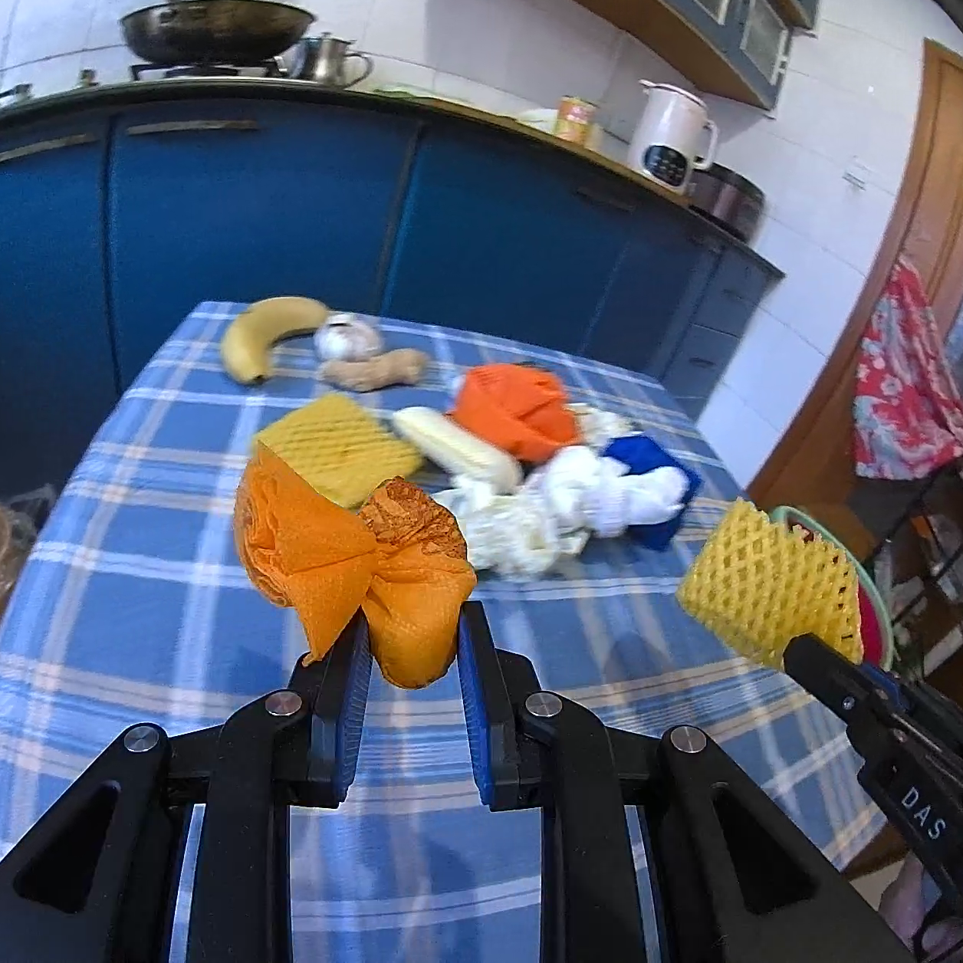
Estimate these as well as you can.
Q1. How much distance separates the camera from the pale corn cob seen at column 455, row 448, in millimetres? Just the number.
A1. 267

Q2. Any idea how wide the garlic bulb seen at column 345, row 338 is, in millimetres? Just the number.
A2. 56

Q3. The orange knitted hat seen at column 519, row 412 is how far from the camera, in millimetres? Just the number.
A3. 282

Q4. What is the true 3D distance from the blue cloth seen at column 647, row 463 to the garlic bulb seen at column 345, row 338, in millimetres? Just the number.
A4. 246

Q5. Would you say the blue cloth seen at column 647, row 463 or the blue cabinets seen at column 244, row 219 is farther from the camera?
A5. blue cabinets

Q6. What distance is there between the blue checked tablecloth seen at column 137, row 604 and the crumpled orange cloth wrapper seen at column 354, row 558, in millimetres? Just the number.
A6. 144

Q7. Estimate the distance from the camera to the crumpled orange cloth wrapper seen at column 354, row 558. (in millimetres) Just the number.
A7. 108

